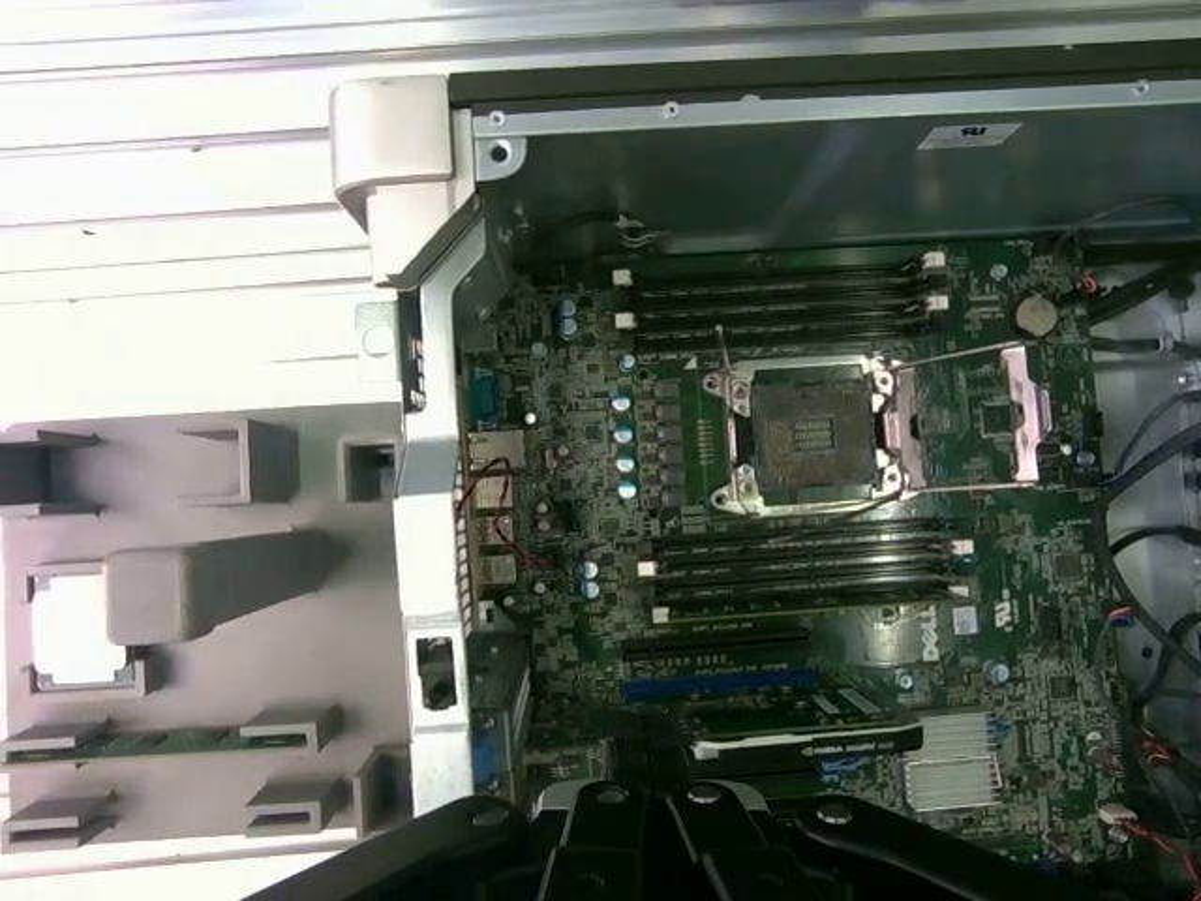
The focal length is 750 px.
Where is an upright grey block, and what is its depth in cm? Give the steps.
Pixel: (216, 584)
Opposite edges: (222, 539), (231, 620)
Apparent size = sqrt((231 - 222)^2 + (620 - 539)^2) = 81 px
Real size ≈ 2.8 cm
Distance = focal length * real size / apparent size = 750 * 2.8 / 81 = 25.9 cm
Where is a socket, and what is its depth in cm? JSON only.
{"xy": [811, 438], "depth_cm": 35.7}
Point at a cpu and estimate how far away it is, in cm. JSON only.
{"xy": [76, 633], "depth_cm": 34.6}
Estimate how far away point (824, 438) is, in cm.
35.7
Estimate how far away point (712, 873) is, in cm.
9.1
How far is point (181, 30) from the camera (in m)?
0.380
